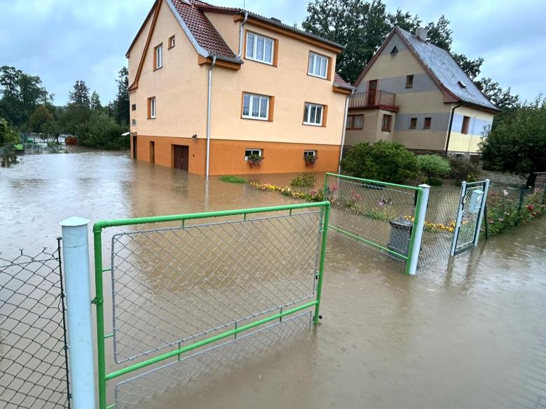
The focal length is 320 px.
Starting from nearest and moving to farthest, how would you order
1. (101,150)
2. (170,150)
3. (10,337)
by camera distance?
(10,337), (170,150), (101,150)

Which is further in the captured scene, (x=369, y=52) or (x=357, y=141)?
(x=369, y=52)

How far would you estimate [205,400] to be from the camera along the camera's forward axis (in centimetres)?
244

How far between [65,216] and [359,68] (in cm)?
3416

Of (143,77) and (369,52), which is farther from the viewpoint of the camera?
(369,52)

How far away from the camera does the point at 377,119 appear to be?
79.4 feet

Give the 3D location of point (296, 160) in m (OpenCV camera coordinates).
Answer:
(1.25, -2.55, 18.69)

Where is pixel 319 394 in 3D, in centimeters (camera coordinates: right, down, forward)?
(37, 154, 266)

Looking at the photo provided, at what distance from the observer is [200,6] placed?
16.4 metres

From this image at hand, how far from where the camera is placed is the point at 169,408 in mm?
2327

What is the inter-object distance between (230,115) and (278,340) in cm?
1329

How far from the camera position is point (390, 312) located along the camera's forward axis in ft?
13.6

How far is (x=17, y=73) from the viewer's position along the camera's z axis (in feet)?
218

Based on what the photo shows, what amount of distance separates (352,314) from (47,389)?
3185 millimetres

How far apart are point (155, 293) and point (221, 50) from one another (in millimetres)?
13439

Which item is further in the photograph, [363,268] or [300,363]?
[363,268]

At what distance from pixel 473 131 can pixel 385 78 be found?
23.8 feet

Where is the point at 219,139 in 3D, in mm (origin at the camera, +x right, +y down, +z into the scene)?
(-2610, -3119, 15115)

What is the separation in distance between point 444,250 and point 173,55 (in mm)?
15546

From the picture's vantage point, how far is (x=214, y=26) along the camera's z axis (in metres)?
16.0

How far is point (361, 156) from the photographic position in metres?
15.0

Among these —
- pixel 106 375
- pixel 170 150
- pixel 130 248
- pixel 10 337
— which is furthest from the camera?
pixel 170 150

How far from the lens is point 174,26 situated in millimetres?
15919
